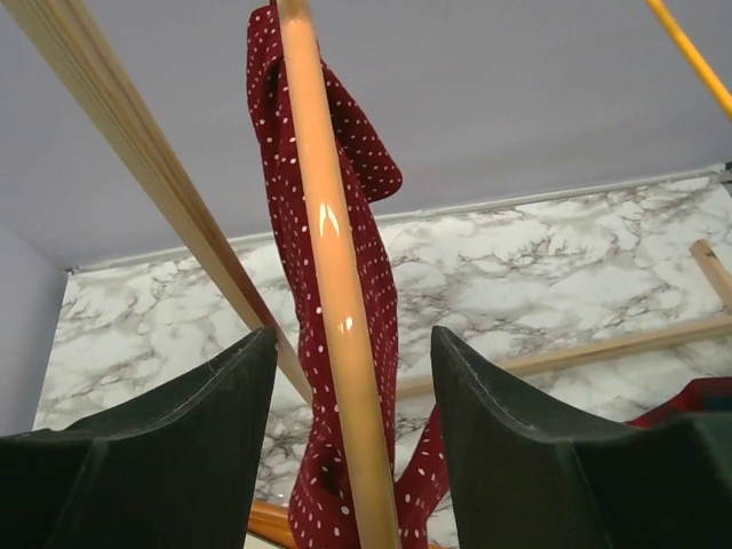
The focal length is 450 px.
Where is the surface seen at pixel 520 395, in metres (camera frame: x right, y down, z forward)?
(0.030, 0.022, 0.087)

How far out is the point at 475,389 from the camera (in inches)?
3.51

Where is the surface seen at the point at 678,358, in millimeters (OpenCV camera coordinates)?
(420, 107, 600)

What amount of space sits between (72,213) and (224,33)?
381 millimetres

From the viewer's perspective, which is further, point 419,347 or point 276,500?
point 419,347

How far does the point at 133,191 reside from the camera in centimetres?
64.8

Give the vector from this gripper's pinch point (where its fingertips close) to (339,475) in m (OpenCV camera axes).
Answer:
(-0.005, 0.059, 0.027)

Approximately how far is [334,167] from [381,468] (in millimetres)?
85

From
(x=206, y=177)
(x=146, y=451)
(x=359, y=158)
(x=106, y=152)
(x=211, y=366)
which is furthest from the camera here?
(x=206, y=177)

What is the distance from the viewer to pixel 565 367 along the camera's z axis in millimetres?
603

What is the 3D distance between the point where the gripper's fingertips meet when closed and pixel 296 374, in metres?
0.310

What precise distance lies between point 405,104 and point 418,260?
237 mm

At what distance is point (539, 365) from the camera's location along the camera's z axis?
0.588 m

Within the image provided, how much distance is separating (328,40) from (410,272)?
345 mm

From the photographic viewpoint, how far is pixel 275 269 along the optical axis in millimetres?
723

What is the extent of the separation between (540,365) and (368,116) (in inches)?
15.74

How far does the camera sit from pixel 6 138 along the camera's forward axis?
0.545 metres

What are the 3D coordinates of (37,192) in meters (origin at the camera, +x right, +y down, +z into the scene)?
(-0.467, -0.123, 0.623)

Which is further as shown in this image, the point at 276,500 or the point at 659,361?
the point at 659,361

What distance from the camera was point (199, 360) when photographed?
2.143ft

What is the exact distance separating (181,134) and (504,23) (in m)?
0.420

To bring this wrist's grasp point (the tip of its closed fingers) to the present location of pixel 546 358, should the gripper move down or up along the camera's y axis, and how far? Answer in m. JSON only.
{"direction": "down", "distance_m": 0.085}

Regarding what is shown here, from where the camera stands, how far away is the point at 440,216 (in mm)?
752

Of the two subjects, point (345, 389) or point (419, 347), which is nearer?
point (345, 389)

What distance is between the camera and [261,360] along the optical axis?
132 millimetres

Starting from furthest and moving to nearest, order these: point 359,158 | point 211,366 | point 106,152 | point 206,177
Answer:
point 206,177, point 106,152, point 359,158, point 211,366

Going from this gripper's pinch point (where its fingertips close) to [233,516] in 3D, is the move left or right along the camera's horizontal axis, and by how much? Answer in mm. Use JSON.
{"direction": "left", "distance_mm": 26}
